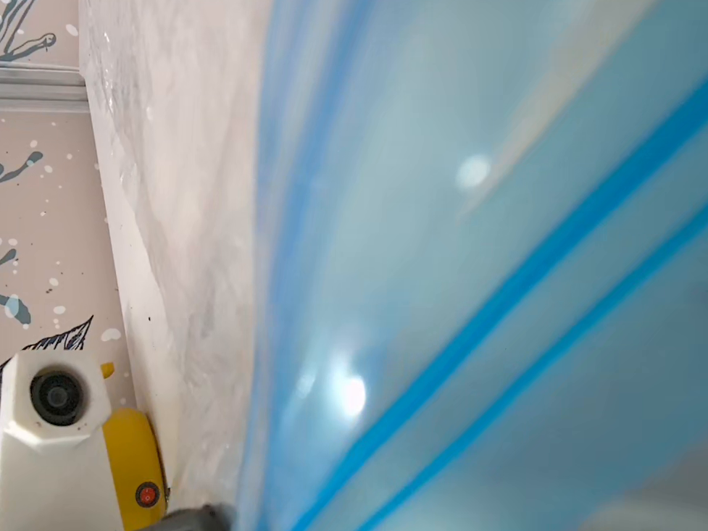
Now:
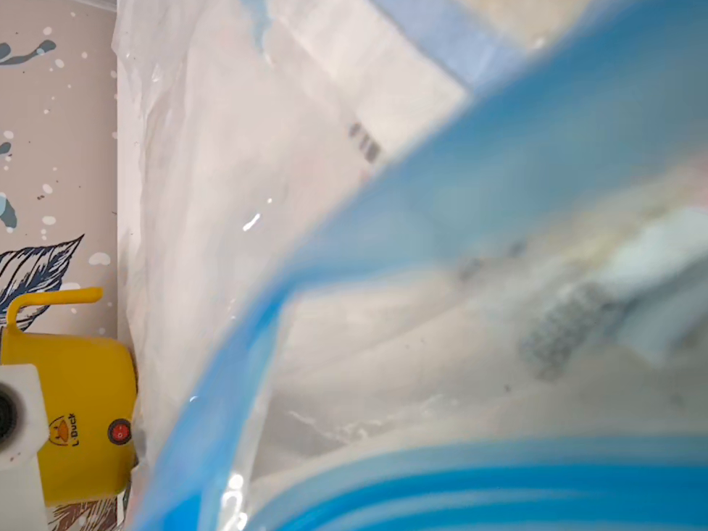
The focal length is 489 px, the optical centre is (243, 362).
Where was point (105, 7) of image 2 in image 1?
[80, 111]
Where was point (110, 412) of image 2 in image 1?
[136, 476]
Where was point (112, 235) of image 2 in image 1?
[117, 310]
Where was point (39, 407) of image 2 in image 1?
moved
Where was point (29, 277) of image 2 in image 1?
hidden
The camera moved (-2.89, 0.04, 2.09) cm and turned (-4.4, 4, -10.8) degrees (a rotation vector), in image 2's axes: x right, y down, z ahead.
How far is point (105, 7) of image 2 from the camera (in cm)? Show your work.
In image 1: (80, 111)
Lens distortion: small, but non-square pixels can throw off triangulation
Depth ≈ 67.0 cm
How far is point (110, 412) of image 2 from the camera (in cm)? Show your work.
In image 1: (136, 476)
Lens distortion: small, but non-square pixels can throw off triangulation
Depth ≈ 45.5 cm
